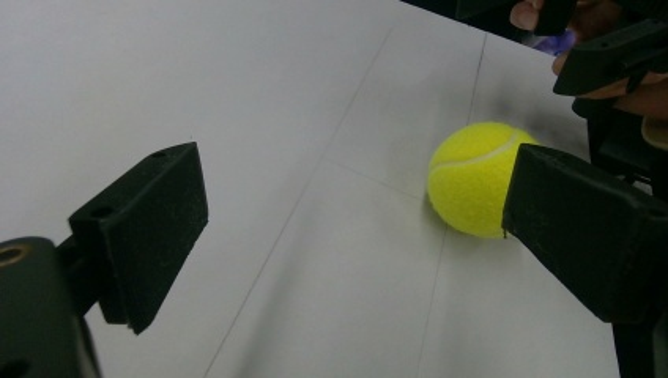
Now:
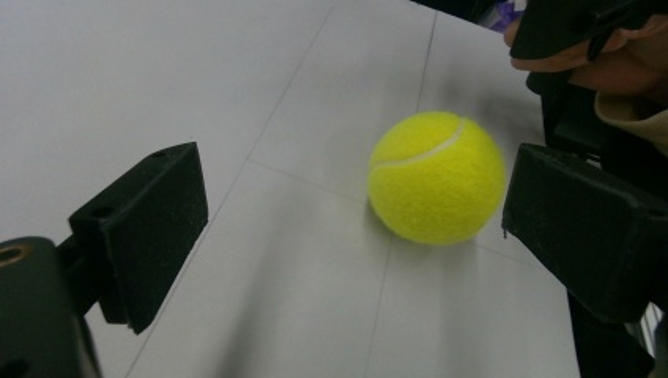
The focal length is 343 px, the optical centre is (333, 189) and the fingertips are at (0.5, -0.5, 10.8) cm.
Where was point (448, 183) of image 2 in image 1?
[502, 181]
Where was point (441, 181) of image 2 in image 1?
[497, 180]
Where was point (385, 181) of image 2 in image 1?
[445, 179]
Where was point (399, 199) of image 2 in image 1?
[458, 194]
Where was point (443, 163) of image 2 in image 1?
[499, 164]
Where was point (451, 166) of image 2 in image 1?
[505, 167]
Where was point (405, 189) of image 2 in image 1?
[464, 186]
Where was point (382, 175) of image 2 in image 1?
[443, 173]
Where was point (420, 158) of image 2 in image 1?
[479, 160]
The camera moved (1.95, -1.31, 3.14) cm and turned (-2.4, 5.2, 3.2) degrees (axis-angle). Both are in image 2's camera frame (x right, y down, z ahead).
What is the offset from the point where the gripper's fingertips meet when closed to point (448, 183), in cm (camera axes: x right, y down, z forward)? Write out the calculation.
Match in image 1: (502, 181)
Lens distortion: small
With the camera's turn undone = (502, 181) rotated by (2.4, -5.2, -3.2) degrees = (464, 159)
Shift in y = 159 - 183 = -24 px
Pixels from centre = 159 - 189 = -30 px
Depth = (focal length * move down - pixels from centre * move ahead) / shift = (343 * (-1.31) - (-30) * 3.14) / (-24) = (-449.33 - (-94.2)) / (-24) = -355.13 / (-24) = 14.8 cm
Right of the camera = (x - centre x) * depth / focal length = (448 - 333) * 14.8 / 343 = 5.0 cm
Down from the camera = (y - centre y) * depth / focal length = (183 - 189) * 14.8 / 343 = -0.3 cm
From the fingertips = (right, down, depth) - fingertips = (5.0, -0.3, 14.8) - (0.5, -0.5, 10.8) = (4.5, 0.2, 4.0) cm
If I closed now, would that point be between the fingertips? no
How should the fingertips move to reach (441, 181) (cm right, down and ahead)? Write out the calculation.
Match in image 1: (497, 180)
Lens distortion: small
With the camera's turn undone = (497, 180) rotated by (2.4, -5.2, -3.2) degrees = (459, 158)
Shift in y = 158 - 181 = -23 px
Pixels from centre = 158 - 189 = -31 px
Depth = (focal length * move down - pixels from centre * move ahead) / shift = (343 * (-1.31) - (-31) * 3.14) / (-23) = (-449.33 - (-97.34)) / (-23) = -351.99 / (-23) = 15.3 cm
Right of the camera = (x - centre x) * depth / focal length = (441 - 333) * 15.3 / 343 = 4.8 cm
Down from the camera = (y - centre y) * depth / focal length = (181 - 189) * 15.3 / 343 = -0.4 cm
From the fingertips = (right, down, depth) - fingertips = (4.8, -0.4, 15.3) - (0.5, -0.5, 10.8) = (4.3, 0.1, 4.5) cm
If I closed now, would that point be between the fingertips? no
